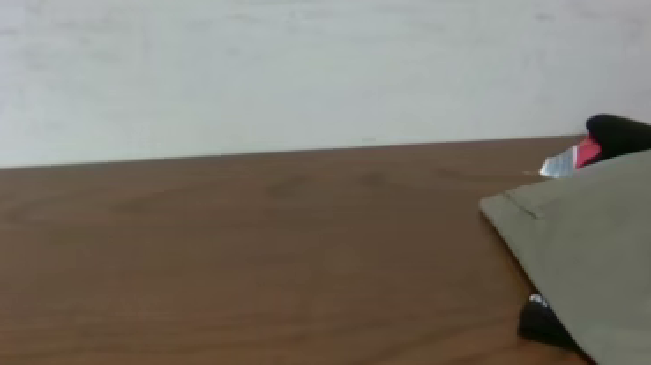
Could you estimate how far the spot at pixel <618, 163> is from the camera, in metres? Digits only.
0.504
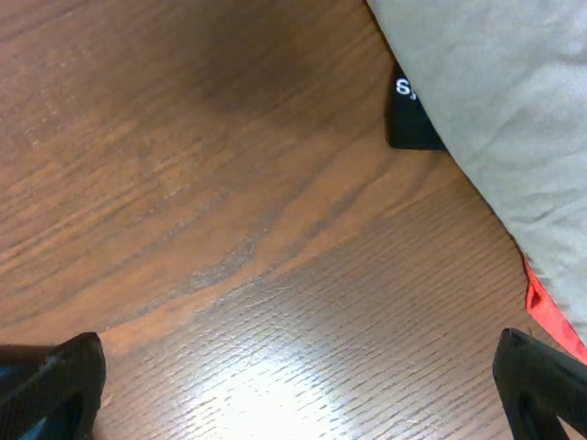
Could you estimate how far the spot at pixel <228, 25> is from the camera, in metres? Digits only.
0.227
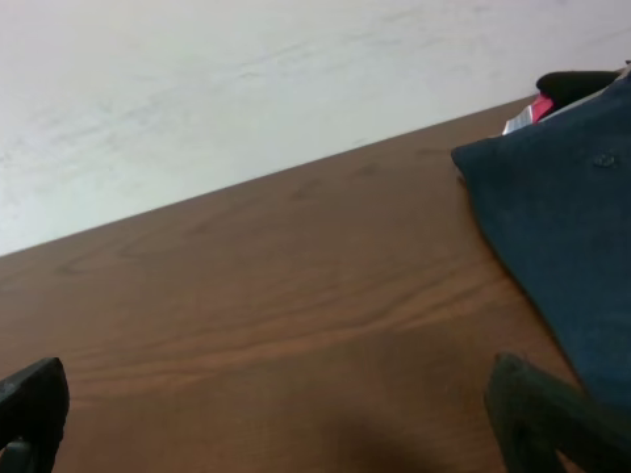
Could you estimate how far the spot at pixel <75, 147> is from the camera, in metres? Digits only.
0.553
